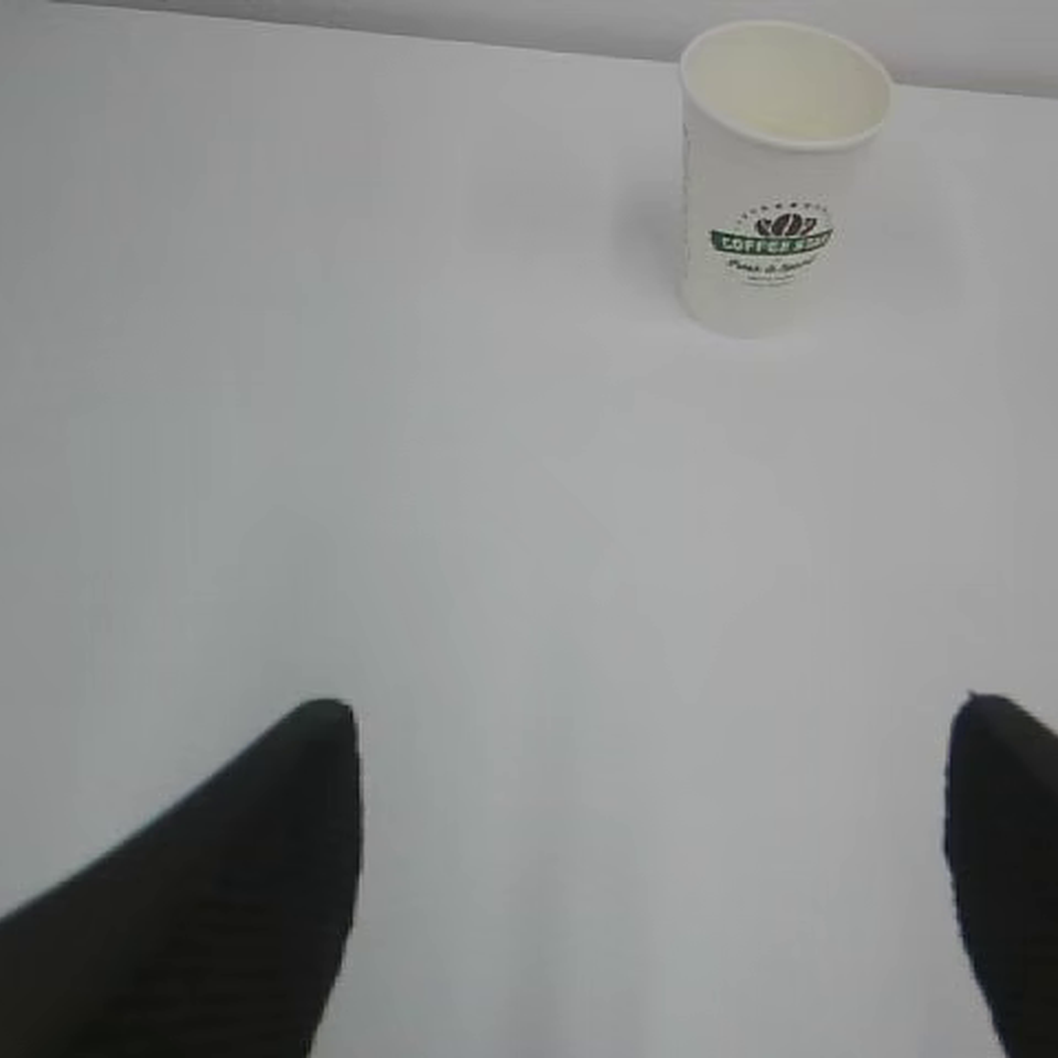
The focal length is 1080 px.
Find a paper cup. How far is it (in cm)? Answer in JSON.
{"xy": [783, 98], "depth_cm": 49.2}
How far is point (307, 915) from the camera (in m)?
0.096
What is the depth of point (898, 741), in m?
0.385
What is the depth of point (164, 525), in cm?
41.7
